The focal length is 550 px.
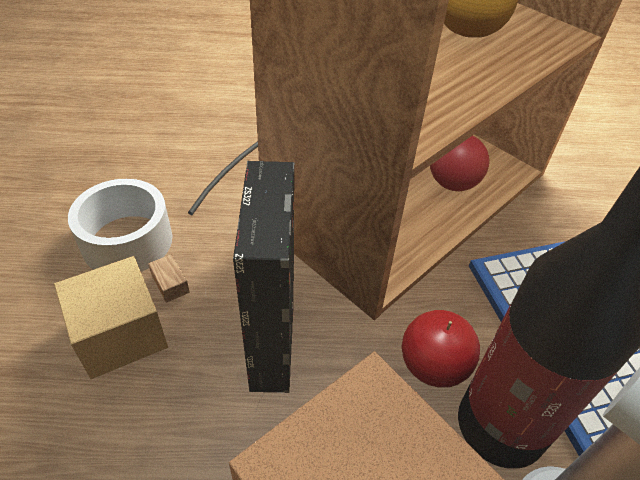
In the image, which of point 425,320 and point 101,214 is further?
point 101,214

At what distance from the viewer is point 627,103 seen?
2.648 ft

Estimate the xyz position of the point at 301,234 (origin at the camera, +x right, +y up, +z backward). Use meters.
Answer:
(-0.019, 0.006, -0.554)

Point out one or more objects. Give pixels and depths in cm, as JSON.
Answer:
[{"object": "block", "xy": [169, 278], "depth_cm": 53.5}, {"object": "ball", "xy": [462, 166], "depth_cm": 60.2}]

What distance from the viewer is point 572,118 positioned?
776mm

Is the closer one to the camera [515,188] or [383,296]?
[383,296]

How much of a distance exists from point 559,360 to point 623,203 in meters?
0.105

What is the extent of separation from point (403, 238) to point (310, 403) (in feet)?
0.773

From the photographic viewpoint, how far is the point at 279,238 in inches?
14.06

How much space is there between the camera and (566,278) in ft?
1.011

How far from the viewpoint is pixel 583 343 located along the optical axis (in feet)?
1.013

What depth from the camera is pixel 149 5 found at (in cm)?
95.3

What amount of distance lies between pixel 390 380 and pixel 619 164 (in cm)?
47.7

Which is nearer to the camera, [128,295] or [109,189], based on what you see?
[128,295]

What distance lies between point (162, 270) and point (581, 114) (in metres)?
0.618

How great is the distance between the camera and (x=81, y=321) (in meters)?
0.452

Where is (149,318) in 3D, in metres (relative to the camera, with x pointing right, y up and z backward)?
(-0.144, -0.066, -0.464)

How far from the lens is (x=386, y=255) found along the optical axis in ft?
1.521
